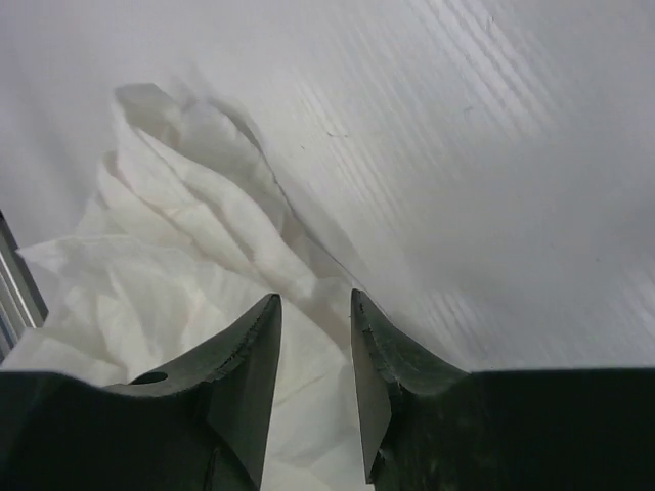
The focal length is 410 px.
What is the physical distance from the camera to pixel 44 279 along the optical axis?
1.259 feet

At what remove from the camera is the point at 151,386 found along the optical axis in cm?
6.7

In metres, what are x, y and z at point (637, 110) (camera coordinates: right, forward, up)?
(0.114, 0.148, 0.051)

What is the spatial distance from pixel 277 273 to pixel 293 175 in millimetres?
73

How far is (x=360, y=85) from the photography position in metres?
0.199

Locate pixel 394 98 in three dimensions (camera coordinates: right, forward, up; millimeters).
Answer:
(31, 192, 71)

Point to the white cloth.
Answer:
[153, 297]

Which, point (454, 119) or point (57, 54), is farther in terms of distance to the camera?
point (57, 54)

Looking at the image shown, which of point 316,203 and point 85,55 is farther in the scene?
point 85,55

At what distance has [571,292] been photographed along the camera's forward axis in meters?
0.168

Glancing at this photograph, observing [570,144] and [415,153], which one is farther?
[415,153]

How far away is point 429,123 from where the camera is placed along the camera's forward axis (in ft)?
0.610

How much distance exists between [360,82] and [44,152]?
1.008ft

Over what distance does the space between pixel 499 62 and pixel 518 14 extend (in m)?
0.019

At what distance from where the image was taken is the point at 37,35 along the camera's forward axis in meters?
0.329

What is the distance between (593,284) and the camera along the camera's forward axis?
6.43 inches

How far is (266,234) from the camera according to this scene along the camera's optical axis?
0.177 metres

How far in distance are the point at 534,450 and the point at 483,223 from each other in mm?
163
